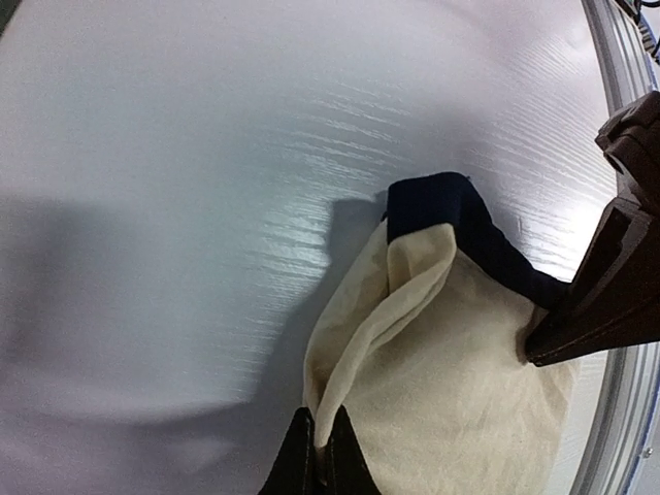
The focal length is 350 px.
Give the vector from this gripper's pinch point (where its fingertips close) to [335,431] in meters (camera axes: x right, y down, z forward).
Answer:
(0.004, -0.007, -0.016)

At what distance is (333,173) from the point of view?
0.371ft

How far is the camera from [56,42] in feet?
0.280

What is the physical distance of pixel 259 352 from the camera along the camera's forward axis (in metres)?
0.102

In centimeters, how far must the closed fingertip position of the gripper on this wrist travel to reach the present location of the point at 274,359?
2.4

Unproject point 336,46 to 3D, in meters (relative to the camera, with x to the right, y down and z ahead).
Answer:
(0.006, -0.072, 0.117)

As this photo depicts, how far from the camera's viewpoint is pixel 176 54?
0.326 feet

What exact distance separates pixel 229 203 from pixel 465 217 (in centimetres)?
8.6

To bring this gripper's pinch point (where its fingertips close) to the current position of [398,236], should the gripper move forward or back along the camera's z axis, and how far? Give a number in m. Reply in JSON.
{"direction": "forward", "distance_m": 0.019}

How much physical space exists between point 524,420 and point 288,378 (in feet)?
0.386

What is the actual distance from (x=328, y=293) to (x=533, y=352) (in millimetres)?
94

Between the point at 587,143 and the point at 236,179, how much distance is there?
201 mm

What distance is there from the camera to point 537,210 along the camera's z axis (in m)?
0.143

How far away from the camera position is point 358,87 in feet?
0.387

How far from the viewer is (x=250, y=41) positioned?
4.21 inches

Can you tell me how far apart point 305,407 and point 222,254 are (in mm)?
50

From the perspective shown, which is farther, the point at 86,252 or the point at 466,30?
the point at 466,30

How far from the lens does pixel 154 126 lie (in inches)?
3.80

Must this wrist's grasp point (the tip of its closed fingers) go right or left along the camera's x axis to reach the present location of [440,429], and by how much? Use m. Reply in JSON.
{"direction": "right", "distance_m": 0.046}

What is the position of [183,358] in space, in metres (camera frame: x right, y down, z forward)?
(-0.041, 0.035, 0.095)

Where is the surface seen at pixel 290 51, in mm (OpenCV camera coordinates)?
(-10, -67, 111)

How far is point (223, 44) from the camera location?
10.4cm

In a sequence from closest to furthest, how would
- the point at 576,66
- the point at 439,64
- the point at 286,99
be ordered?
the point at 286,99 < the point at 439,64 < the point at 576,66

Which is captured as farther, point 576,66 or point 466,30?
point 576,66

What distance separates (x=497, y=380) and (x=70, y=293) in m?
0.159

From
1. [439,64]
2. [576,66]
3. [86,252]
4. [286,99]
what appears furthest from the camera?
[576,66]
